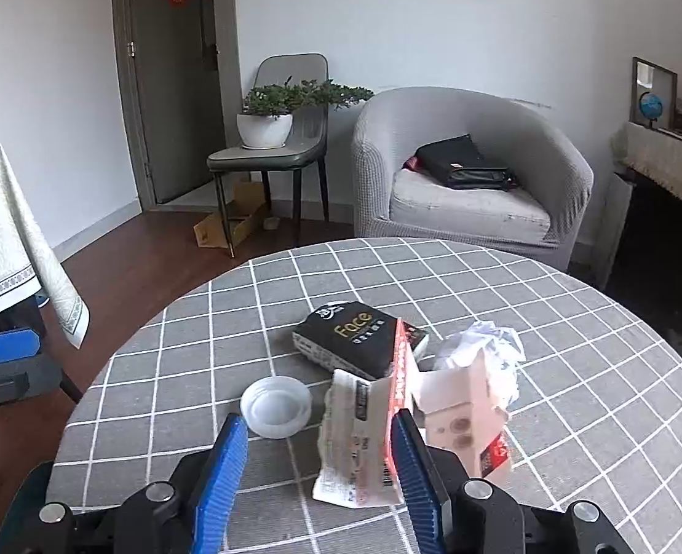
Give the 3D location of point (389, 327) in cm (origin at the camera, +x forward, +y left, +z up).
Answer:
(24.1, -3.1, -3.2)

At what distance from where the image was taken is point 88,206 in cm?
182.0

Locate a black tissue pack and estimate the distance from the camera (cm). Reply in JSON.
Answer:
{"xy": [350, 336], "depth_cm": 22.9}

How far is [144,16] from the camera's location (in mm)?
1741

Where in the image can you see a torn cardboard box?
(380, 434)

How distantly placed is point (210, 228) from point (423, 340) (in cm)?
162.6

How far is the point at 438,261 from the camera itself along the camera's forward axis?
1.208 ft

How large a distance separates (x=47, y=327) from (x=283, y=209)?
124.5 centimetres

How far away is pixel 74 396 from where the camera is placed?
27.42 inches

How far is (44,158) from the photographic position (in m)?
1.462

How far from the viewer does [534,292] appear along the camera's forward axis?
0.320m

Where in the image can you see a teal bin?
(24, 509)

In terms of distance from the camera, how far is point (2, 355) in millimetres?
152

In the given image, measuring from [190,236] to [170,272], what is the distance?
15.01 inches

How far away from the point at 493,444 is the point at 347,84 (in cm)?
164.7

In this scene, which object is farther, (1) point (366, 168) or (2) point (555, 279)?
(1) point (366, 168)

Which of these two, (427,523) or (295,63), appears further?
(295,63)

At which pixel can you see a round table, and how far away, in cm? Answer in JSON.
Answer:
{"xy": [626, 336], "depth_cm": 26.1}

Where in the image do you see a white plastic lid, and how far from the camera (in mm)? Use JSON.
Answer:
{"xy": [275, 406], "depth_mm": 208}

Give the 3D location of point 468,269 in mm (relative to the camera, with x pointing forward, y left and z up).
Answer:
(355, -124, 10)

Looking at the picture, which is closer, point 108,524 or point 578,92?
point 108,524

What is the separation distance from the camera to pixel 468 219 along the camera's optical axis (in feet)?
3.292
